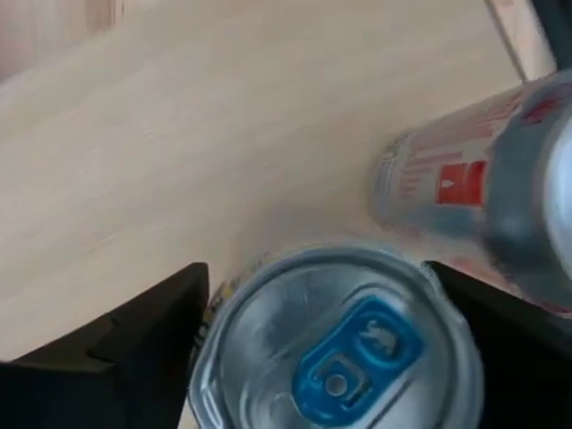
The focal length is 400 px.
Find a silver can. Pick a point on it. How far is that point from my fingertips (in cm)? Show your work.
Where the fingertips would meet: at (318, 276), depth ≈ 10.9 cm
Silver can: at (339, 348), depth ≈ 7.2 cm
Forward = object depth − fingertip depth = 7.2 − 10.9 = -3.7 cm
Right of the fingertips ≈ 0.0 cm
Down from the fingertips ≈ 0.7 cm
Total distance = √(forward² + right² + down²) = √((-3.7)² + 0.0² + 0.7²) = 3.8 cm
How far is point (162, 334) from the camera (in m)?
0.076
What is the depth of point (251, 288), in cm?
7.6
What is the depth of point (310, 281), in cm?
7.6
